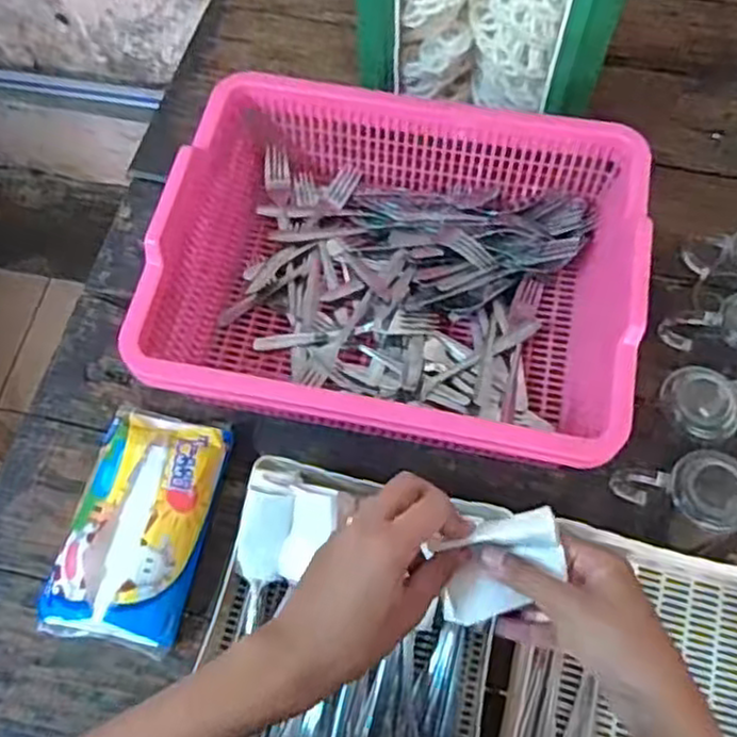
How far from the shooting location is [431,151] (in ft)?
2.42

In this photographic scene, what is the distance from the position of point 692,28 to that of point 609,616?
30.15 inches

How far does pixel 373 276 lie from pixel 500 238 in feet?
0.40

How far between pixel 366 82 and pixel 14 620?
0.57m

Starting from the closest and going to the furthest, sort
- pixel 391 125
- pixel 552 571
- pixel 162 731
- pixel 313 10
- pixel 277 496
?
1. pixel 162 731
2. pixel 552 571
3. pixel 277 496
4. pixel 391 125
5. pixel 313 10

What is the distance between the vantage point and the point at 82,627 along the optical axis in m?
0.58

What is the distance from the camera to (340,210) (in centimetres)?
74.0

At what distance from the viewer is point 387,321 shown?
2.223 ft

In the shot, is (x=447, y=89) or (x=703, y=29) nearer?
(x=447, y=89)

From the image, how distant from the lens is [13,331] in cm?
144.4

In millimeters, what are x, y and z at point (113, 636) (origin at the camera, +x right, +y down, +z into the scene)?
(-194, 204, 582)

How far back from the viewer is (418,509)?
40.7 cm

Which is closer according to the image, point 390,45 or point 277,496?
point 277,496

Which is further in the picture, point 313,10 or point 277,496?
point 313,10

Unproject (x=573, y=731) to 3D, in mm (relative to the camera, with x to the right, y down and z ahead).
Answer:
(150, 266, 561)

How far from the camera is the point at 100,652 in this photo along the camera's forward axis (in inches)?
23.88

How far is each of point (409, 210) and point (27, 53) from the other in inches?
44.57

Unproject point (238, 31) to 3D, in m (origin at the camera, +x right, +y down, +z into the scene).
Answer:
(-0.152, -0.393, 0.891)

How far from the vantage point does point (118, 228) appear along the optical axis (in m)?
0.78

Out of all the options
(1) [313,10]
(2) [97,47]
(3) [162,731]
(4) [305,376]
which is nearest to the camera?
(3) [162,731]

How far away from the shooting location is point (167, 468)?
621 millimetres

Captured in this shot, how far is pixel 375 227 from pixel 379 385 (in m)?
0.16

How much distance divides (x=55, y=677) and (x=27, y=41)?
4.241 ft
